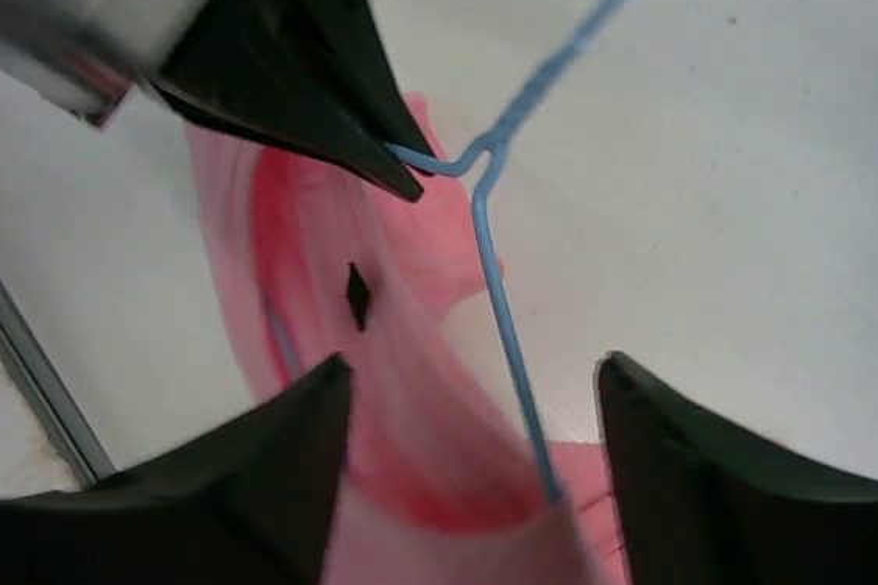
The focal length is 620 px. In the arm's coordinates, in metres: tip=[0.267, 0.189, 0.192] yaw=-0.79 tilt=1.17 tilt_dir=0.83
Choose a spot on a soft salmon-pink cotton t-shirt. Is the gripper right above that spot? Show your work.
Soft salmon-pink cotton t-shirt: at (451, 546)
Where the gripper would land: (510, 428)
Gap right in the picture ≈ -0.029 m
Gap up in the picture ≈ -0.057 m
Picture right, in the arm's axes = (cos(yaw), sin(yaw)) = (cos(-0.79), sin(-0.79)) = (0.704, -0.710)
Picture up, in the arm's axes = (-sin(yaw), cos(yaw)) = (0.710, 0.704)
Move = gap right × picture right + gap up × picture up = -0.029 × (0.704, -0.710) + (-0.057) × (0.710, 0.704) = (-0.061, -0.020) m
Goal = tip + move = (0.267, 0.189) + (-0.061, -0.020) = (0.206, 0.169) m
Length of the move = √((-0.061)² + (-0.020)²) = 0.064 m
Lined up (within 0.02 m)? 0.064 ≥ 0.02, so no
